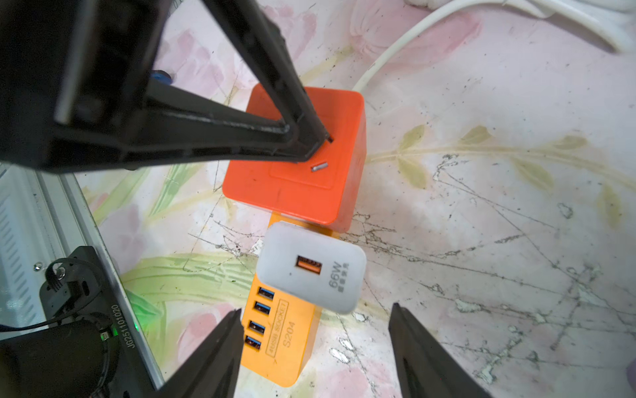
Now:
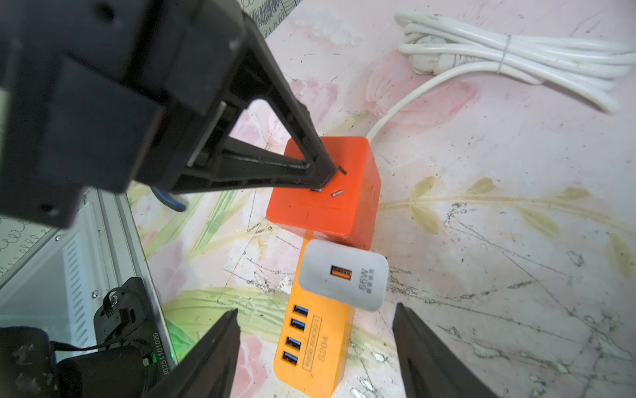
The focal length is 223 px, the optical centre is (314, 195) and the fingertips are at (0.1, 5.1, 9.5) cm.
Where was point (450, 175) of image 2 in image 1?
[443, 123]
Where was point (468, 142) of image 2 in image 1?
[464, 85]
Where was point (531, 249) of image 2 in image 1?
[522, 202]
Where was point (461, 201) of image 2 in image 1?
[452, 152]
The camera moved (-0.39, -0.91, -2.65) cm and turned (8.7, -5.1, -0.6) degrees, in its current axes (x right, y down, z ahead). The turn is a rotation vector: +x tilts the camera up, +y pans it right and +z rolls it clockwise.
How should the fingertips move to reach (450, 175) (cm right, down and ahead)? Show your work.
Match in image 1: (443, 123)
Lens distortion: small, but non-square pixels can throw off triangulation
Estimated depth ≈ 20.3 cm
Right of the camera = (x − centre x) × depth / focal length = (450 − 314) × 20.3 / 223 = 12.4 cm
Down from the camera = (y − centre y) × depth / focal length = (175 − 195) × 20.3 / 223 = -1.8 cm
From the fingertips = (right, down, depth) − fingertips = (12.4, -1.8, 20.3) − (0.1, 5.1, 9.5) = (12.3, -6.9, 10.8) cm
Between the fingers? no
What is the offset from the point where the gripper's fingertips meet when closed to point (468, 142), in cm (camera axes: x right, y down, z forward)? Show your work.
Match in image 1: (464, 85)
Lens distortion: small, but non-square pixels can throw off triangulation
Estimated depth ≈ 20.7 cm
Right of the camera ≈ 14.3 cm
Down from the camera ≈ -4.6 cm
From the fingertips = (right, down, depth) − fingertips = (14.3, -4.6, 20.7) − (0.1, 5.1, 9.5) = (14.2, -9.7, 11.2) cm
Between the fingers? no
